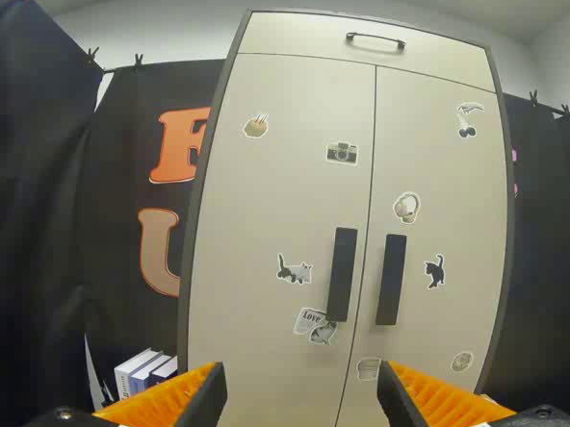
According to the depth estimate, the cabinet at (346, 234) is 408 mm from the camera.
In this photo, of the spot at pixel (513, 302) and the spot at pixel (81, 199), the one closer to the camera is the spot at pixel (513, 302).
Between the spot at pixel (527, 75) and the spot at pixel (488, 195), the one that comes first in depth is the spot at pixel (488, 195).
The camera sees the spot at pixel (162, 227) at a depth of 971 mm.
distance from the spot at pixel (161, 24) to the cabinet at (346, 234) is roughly 1558 mm
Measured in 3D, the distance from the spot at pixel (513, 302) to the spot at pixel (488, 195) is 674 mm.
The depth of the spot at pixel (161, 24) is 1200 mm.
